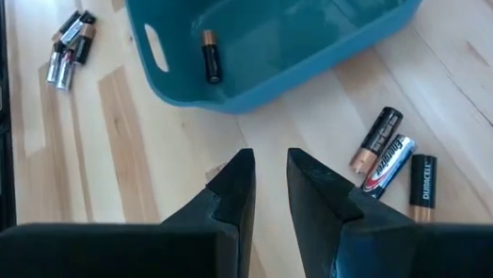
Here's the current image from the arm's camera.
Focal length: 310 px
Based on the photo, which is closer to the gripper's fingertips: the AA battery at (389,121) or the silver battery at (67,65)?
AA battery
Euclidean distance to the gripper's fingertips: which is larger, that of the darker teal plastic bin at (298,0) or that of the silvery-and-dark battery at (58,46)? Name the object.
silvery-and-dark battery
